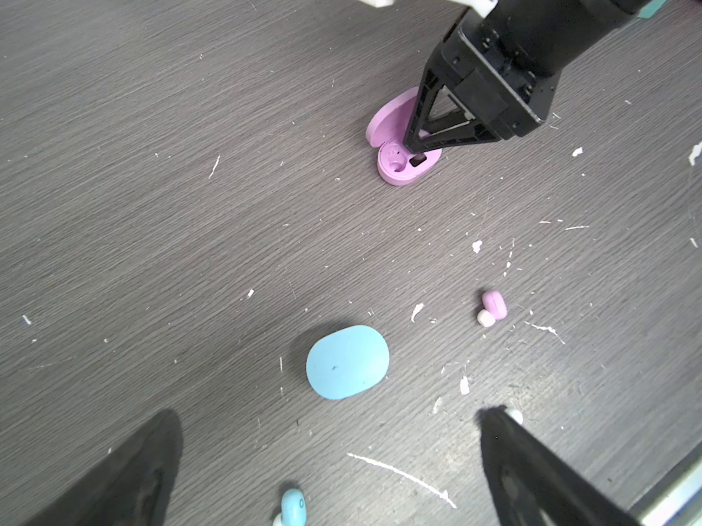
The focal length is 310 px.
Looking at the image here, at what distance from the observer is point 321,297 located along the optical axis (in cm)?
25.0

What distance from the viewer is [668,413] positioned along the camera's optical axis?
0.25 meters

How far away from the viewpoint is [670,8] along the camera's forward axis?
0.37 metres

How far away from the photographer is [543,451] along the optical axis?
8.0 centimetres

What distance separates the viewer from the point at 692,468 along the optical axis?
0.798 feet

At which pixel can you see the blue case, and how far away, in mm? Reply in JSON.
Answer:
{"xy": [347, 361], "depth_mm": 213}

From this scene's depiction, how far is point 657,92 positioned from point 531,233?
8.29 inches

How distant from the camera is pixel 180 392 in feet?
0.73

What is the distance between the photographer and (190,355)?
0.23 metres

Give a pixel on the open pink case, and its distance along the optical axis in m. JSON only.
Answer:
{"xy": [396, 172], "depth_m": 0.267}

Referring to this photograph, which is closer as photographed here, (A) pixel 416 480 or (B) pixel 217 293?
(A) pixel 416 480

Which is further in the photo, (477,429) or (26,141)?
(26,141)

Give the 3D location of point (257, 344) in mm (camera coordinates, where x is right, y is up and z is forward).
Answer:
(-73, -58, 236)

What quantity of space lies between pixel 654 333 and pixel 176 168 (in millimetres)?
417

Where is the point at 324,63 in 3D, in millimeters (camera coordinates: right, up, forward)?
(-28, 193, 313)

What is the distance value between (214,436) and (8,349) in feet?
0.57

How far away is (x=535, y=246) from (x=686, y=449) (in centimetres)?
16.2

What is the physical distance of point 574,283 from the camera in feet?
0.89
